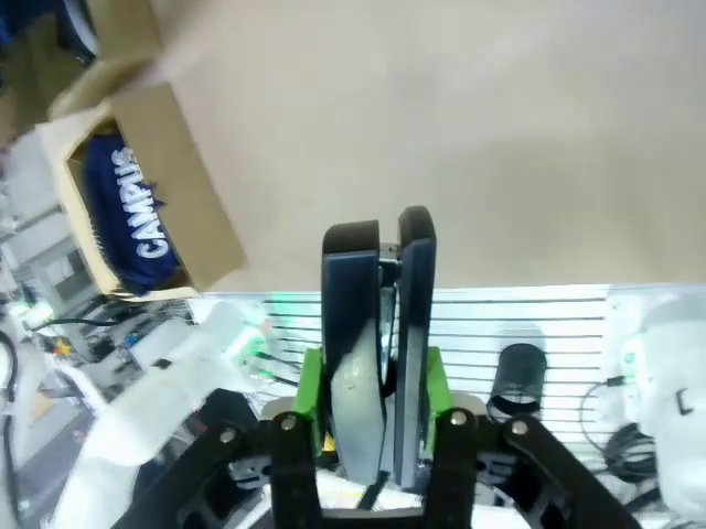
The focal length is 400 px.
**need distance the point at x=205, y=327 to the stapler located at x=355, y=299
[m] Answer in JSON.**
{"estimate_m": 0.674}

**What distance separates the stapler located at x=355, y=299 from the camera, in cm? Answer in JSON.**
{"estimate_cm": 13.1}

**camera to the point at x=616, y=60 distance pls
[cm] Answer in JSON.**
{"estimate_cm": 20.8}

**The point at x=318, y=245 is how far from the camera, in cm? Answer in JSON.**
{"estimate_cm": 41.6}

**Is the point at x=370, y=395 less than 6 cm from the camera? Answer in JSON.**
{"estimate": false}

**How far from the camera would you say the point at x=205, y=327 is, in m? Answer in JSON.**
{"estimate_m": 0.732}

